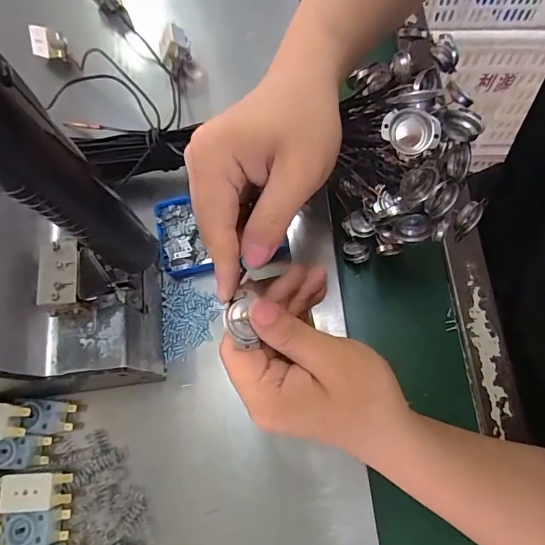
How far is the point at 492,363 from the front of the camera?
347 mm

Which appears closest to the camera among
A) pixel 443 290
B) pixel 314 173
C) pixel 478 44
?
pixel 314 173

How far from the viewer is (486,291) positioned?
36.9cm

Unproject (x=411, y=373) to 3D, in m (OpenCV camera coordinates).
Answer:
(0.124, 0.090, 0.357)

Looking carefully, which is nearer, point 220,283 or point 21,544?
point 220,283

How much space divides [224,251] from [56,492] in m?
0.253

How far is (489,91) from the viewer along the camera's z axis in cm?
77.0

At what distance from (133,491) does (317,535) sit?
151 mm

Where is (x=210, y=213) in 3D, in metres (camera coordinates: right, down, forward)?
(-0.031, -0.030, 0.218)

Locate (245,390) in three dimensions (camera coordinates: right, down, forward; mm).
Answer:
(-15, 66, 227)

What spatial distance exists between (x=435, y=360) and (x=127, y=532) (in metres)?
0.288

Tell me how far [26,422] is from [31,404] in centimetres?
1.4

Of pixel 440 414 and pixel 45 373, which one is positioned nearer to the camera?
pixel 45 373

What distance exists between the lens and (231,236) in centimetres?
22.4

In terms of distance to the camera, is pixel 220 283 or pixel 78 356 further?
pixel 78 356

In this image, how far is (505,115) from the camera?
848mm

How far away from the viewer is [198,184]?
21.6cm

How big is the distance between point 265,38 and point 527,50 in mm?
455

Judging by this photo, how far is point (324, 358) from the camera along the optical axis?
0.763 ft

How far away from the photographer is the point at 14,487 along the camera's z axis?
1.054 feet

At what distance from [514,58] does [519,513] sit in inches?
28.60

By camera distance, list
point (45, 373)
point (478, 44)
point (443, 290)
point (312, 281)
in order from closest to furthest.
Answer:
point (312, 281) < point (45, 373) < point (443, 290) < point (478, 44)

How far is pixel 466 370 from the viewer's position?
35.0 cm
